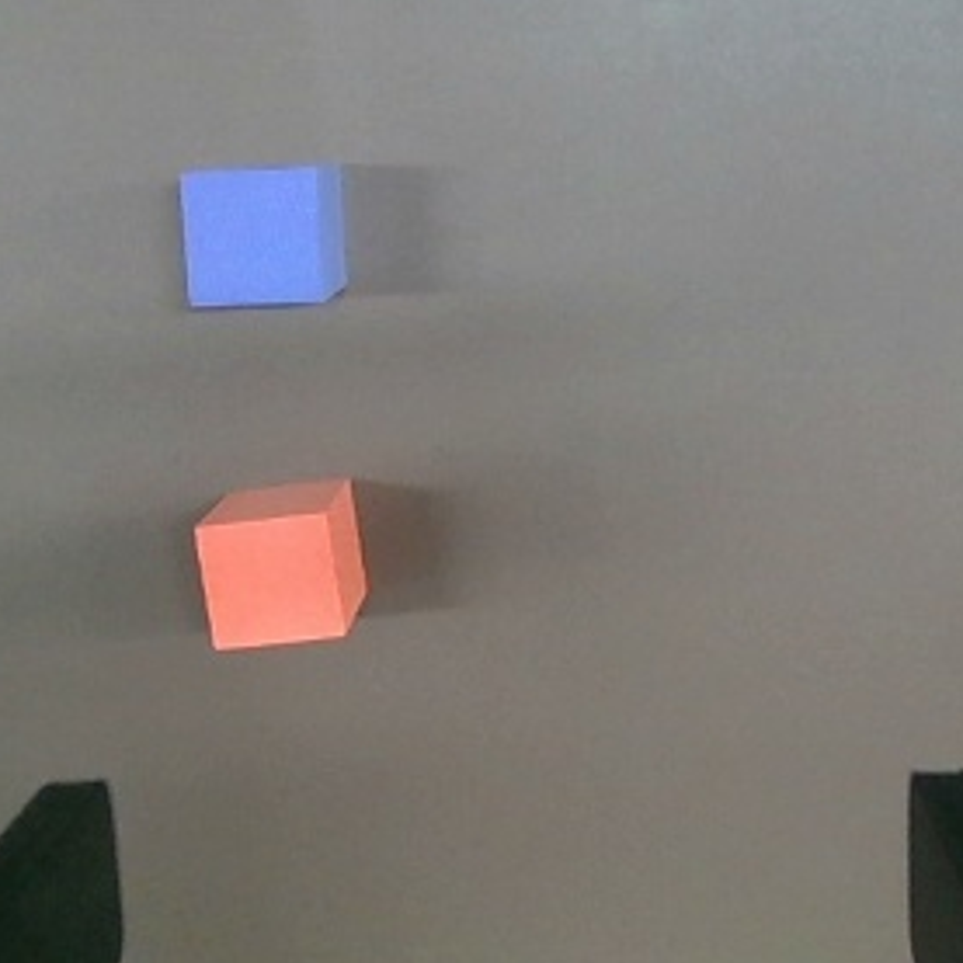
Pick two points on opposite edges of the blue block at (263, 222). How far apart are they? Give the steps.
Physical size ≈ 6.0 cm
Edges: (261, 167), (266, 303)
Size in the image = √((266 - 261)² + (303 - 167)²) = 136 px
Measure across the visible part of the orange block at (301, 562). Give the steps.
Physical size ≈ 7.1 cm
Edges: (202, 575), (358, 555)
Size in the image = √((358 - 202)² + (575 - 555)²) = 157 px
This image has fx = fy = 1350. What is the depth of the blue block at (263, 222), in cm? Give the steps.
Depth = focal length × physical size / size in the image = 1350 × 6.0 / 136 = 59.6 cm
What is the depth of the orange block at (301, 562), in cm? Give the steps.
Depth = focal length × physical size / size in the image = 1350 × 7.1 / 157 = 61.1 cm
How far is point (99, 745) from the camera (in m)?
0.70
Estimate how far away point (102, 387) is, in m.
0.67
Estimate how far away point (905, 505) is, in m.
0.68
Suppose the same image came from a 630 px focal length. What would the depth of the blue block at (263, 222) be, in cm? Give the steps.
Depth = focal length × physical size / size in the image = 630 × 6.0 / 136 = 27.8 cm
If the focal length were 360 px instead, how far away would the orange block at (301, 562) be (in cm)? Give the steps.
Depth = focal length × physical size / size in the image = 360 × 7.1 / 157 = 16.3 cm
